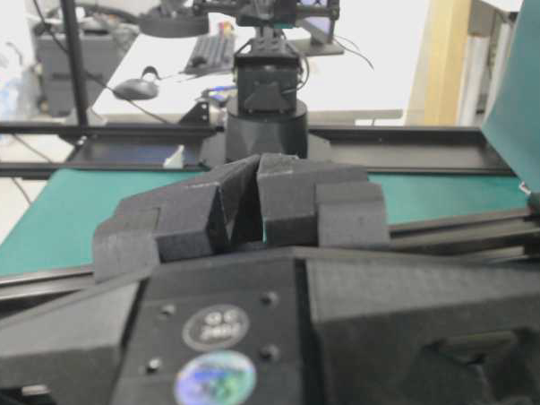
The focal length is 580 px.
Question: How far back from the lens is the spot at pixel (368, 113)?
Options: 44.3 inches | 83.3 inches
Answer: 44.3 inches

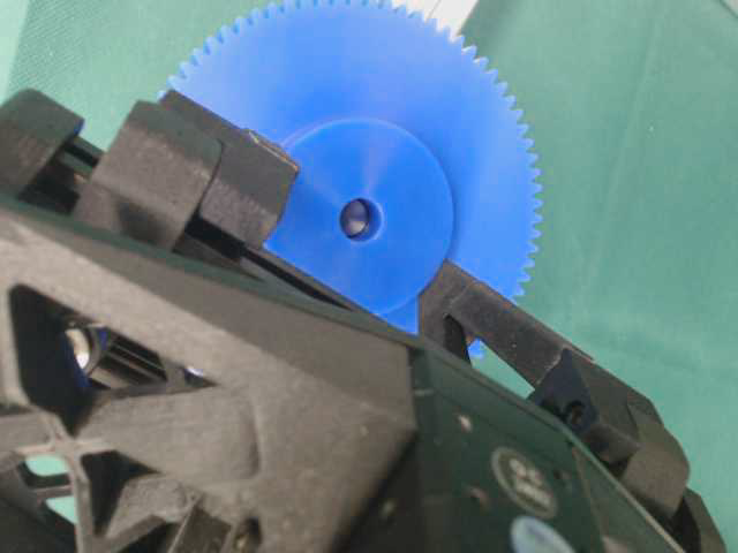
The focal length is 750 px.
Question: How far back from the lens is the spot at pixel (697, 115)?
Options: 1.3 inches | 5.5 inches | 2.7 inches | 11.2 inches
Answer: 11.2 inches

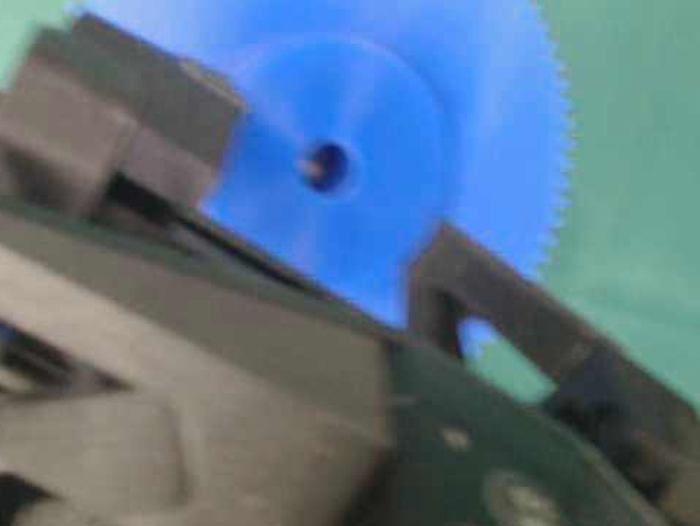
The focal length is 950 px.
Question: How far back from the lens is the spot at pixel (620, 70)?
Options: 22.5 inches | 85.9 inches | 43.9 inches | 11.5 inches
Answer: 11.5 inches

